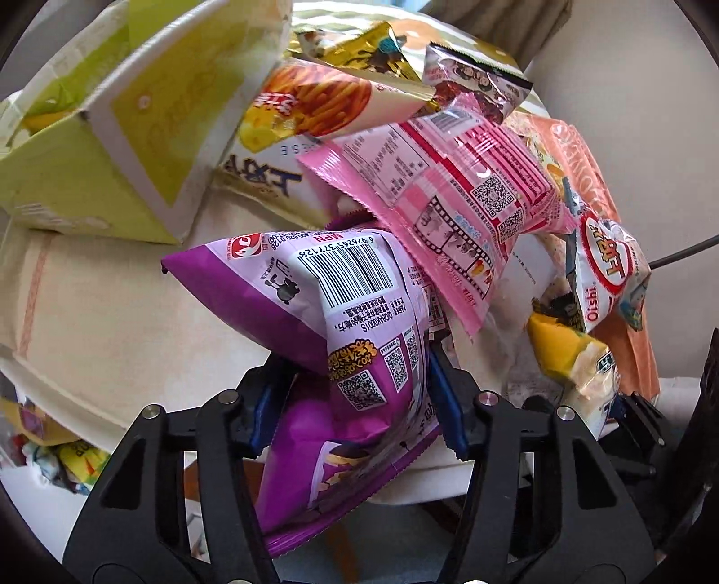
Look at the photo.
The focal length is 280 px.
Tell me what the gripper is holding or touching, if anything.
The gripper is holding a purple and white snack bag.
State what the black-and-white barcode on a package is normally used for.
Scanning to identify a product
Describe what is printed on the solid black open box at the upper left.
The open box at the upper left is yellow-green and white, not solid black.
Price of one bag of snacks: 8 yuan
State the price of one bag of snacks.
8 yuan
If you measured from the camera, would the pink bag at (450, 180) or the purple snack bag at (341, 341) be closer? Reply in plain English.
Checking the pink bag at (450, 180) against the purple snack bag at (341, 341), the one with less depth is the purple snack bag.
